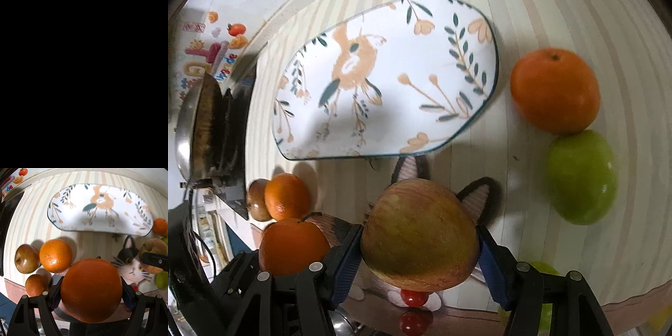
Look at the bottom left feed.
A straight line from the surface at 137,203 to the darker orange seen at 35,285 would be 0.330 m long.
Comparing the brown apple seen at 26,259 with the cat mat seen at 130,263, the object at greater depth is the cat mat.
As the crow flies, the cat mat seen at 130,263 to the striped counter seen at 97,244 is 0.092 m.
In the depth comparison of the striped counter seen at 97,244 and the darker orange seen at 35,285, the closer one is the darker orange.
Going straight from the plate seen at 116,207 to the brown apple seen at 26,259 covers 0.242 m.
